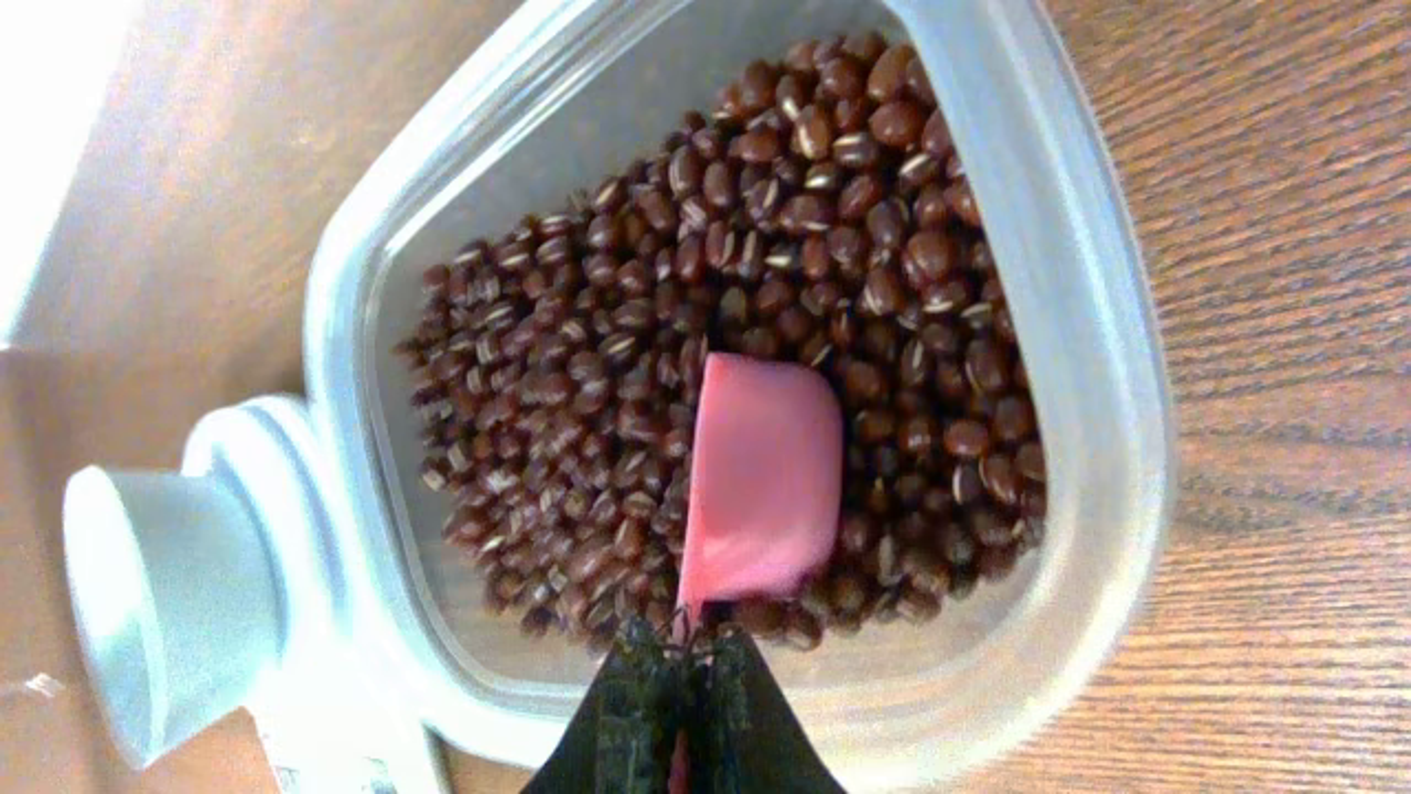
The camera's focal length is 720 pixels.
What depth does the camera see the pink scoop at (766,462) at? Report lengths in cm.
It's roughly 10.5cm from the lens.

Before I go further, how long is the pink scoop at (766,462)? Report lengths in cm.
Looks like 3.5cm.

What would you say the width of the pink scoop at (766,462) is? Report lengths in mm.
About 23mm across.

